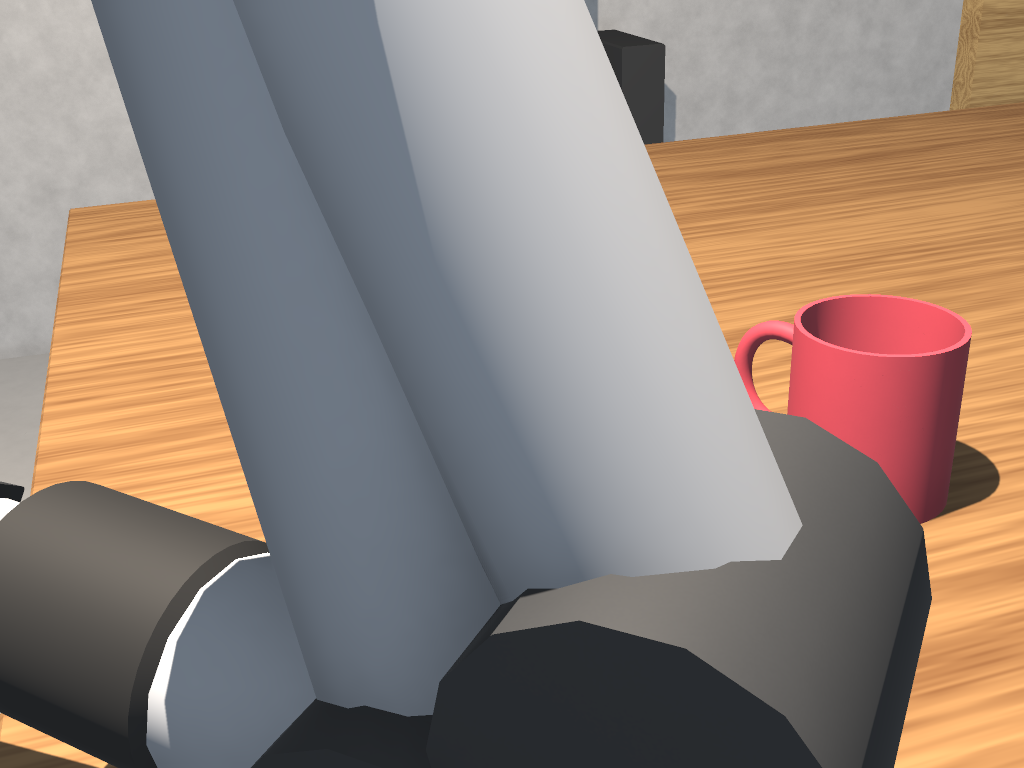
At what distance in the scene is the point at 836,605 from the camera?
0.621 feet

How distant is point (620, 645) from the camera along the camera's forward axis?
0.171 m

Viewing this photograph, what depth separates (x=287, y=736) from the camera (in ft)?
0.721

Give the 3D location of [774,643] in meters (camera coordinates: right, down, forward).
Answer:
(0.041, 0.040, 0.174)

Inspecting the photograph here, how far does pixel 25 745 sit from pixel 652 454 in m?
0.351

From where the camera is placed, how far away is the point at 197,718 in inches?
9.72

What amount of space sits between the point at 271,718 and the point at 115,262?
0.811 meters

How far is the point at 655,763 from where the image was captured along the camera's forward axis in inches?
6.99

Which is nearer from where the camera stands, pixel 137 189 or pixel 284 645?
pixel 284 645

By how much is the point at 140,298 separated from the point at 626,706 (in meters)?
0.788

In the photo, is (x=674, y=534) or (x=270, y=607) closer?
(x=674, y=534)

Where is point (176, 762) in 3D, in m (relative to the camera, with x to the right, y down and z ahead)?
(-0.076, 0.086, 0.254)

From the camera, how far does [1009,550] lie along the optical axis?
1.727 ft

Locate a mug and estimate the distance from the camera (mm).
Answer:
(877, 389), 517 mm

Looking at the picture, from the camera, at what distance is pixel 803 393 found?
0.546m

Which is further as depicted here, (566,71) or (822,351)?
(822,351)

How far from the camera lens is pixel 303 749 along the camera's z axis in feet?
0.693

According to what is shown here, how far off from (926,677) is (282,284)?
1.172 feet
